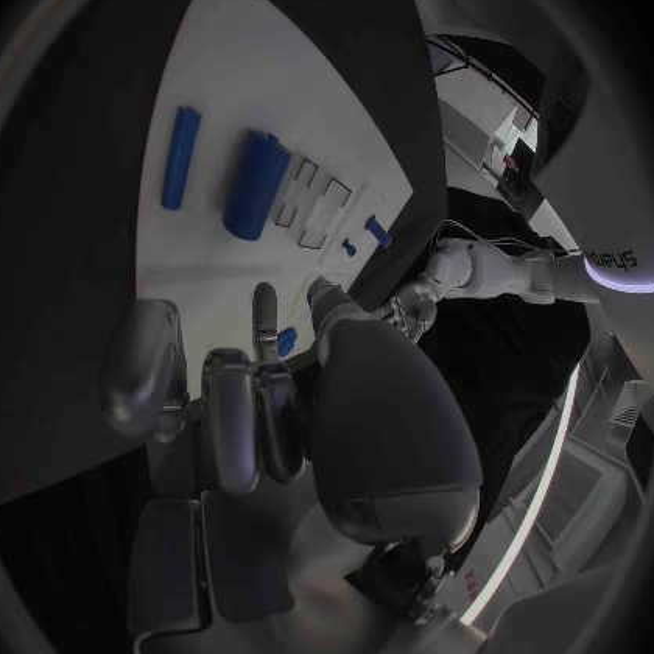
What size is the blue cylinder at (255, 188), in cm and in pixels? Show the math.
Physical size ≈ 6.1 cm
Edge pixels: (241, 237), (272, 136)
Apparent size = √((272 − 241)² + (237 − 136)²) = 106 px
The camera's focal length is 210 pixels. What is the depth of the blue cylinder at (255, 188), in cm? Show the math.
Depth = focal length × physical size / apparent size = 210 × 6.1 / 106 = 12.1 cm
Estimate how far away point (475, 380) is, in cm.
76.5
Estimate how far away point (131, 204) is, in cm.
9.5
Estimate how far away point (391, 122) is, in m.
0.178
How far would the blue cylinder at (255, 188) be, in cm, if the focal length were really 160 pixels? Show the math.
Depth = focal length × physical size / apparent size = 160 × 6.1 / 106 = 9.2 cm
